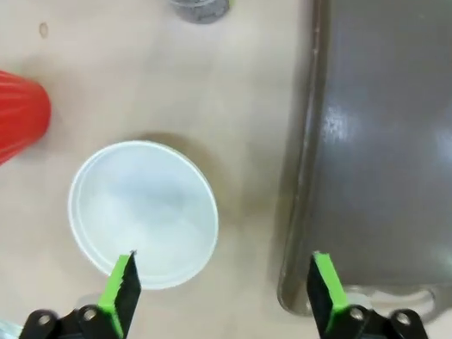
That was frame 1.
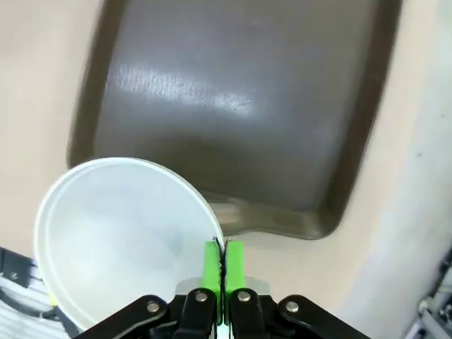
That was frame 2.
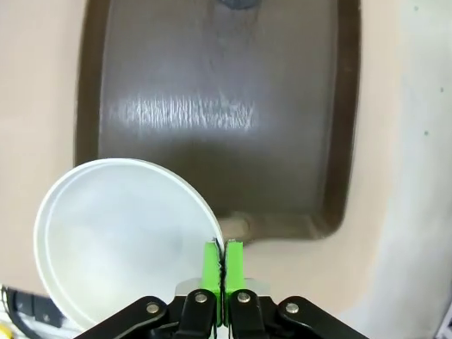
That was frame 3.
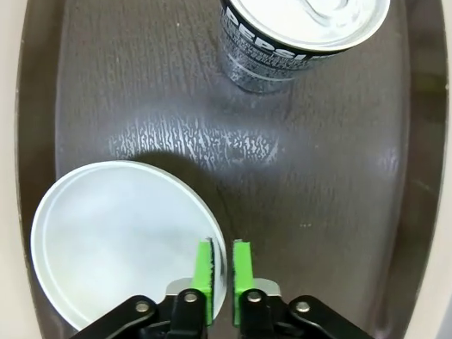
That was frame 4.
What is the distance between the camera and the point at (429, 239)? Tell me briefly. Close to 18.3 centimeters.
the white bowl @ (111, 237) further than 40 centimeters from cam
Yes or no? no
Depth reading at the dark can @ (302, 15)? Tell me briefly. I'd estimate 8.9 centimeters.
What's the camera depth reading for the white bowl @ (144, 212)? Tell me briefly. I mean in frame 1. Roughly 26.1 centimeters from the viewpoint.
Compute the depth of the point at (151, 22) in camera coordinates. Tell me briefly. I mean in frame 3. The camera is 29.3 centimeters from the point at (151, 22).
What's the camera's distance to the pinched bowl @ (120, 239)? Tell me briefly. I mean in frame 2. That's 17.1 centimeters.
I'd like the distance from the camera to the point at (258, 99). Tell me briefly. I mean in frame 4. Approximately 19.1 centimeters.
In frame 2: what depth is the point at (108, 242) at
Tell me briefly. Approximately 17.0 centimeters.
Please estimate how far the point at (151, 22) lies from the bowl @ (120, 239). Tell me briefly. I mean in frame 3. It's about 23.1 centimeters.
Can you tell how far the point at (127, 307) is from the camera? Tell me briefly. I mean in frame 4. I'd say 9.3 centimeters.
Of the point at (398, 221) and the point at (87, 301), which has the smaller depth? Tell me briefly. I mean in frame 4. Going with the point at (87, 301).
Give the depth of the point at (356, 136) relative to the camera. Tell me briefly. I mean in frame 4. Somewhere near 19.5 centimeters.
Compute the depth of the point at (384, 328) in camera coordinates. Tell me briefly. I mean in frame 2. 153.5 centimeters from the camera.
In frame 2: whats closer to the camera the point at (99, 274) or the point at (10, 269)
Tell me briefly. The point at (99, 274) is closer to the camera.
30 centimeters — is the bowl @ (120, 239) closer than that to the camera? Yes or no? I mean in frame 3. yes
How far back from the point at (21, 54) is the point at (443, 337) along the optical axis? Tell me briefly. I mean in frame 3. I'd say 118.7 centimeters.
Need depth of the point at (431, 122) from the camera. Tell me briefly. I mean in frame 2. That's 124.9 centimeters.
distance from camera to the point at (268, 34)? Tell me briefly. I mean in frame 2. That's 28.1 centimeters.
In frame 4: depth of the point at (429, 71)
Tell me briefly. It's about 17.8 centimeters away.
